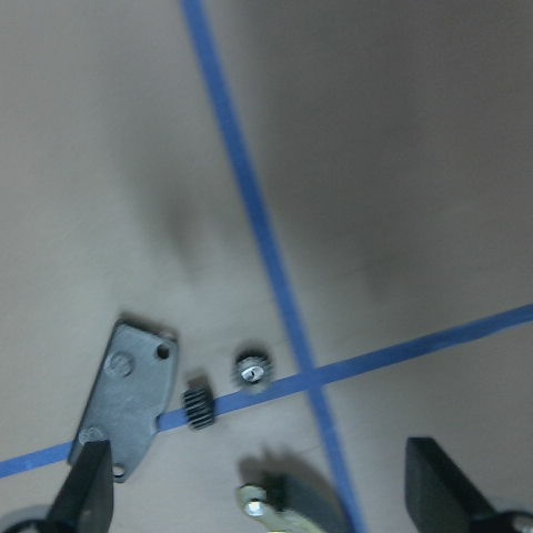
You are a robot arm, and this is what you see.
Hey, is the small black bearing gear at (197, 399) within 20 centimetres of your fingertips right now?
Yes
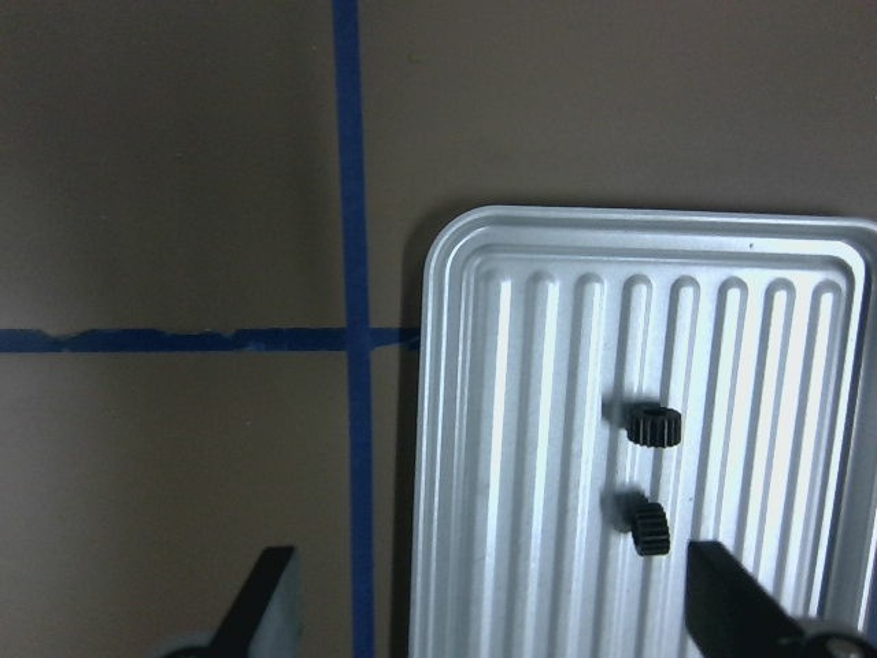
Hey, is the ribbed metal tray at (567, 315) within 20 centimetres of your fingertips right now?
Yes
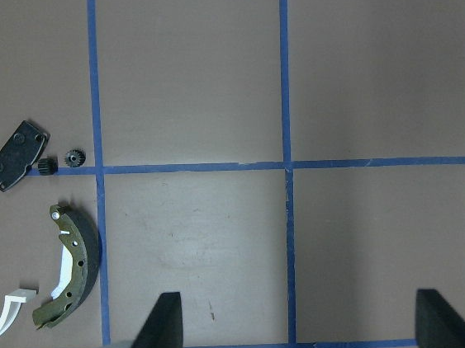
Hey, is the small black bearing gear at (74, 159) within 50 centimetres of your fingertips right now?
Yes
